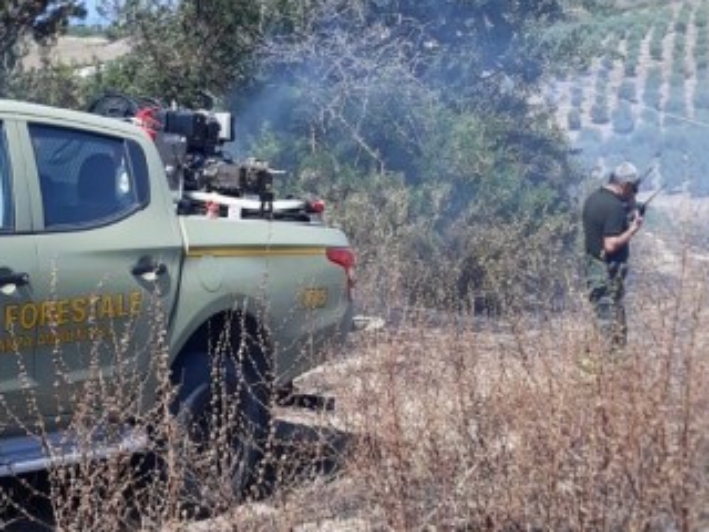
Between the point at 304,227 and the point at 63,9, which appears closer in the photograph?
the point at 304,227

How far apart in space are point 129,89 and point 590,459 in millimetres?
11380

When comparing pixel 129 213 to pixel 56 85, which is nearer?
pixel 129 213

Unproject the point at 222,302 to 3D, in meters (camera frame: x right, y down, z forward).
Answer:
(-0.56, 0.15, 6.55)

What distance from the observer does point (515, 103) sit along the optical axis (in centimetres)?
1588

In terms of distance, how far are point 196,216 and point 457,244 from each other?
7.09m

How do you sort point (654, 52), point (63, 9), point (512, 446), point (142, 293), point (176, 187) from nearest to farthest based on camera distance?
point (512, 446)
point (142, 293)
point (176, 187)
point (63, 9)
point (654, 52)

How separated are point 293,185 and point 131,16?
2943mm

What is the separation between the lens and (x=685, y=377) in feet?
13.8

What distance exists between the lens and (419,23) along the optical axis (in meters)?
15.3

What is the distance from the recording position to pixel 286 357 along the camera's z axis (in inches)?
272

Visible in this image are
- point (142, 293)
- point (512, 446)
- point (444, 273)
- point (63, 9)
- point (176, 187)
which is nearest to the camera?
point (512, 446)

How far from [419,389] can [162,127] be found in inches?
117

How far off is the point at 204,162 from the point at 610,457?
163 inches

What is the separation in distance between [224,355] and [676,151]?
8.92 m

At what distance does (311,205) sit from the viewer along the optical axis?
7.86 m

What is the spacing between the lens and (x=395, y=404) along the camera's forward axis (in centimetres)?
489

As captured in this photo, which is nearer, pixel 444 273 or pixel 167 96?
pixel 444 273

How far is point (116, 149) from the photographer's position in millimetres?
6489

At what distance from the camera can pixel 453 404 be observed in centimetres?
518

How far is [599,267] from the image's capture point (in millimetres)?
9659

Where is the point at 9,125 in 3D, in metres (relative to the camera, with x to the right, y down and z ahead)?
(-1.32, -0.54, 5.92)

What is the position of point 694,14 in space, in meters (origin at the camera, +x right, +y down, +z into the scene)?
(4.68, -3.47, 21.99)
